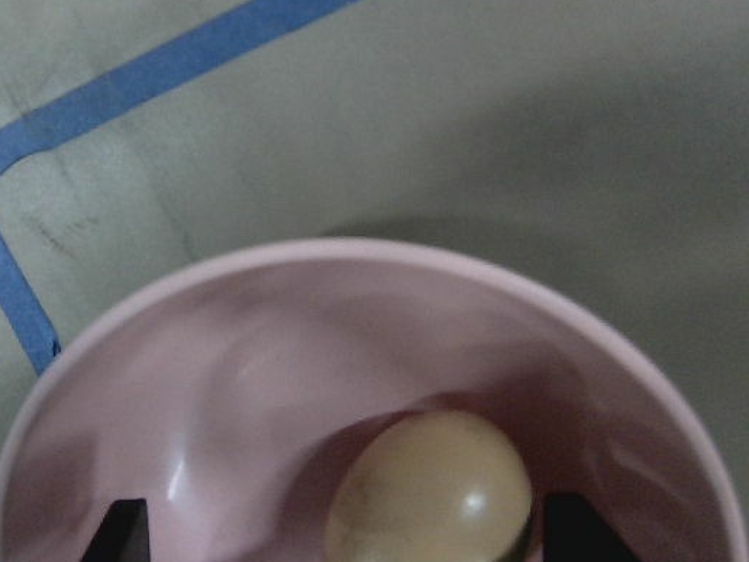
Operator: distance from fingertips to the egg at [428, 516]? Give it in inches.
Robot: 1.1 inches.
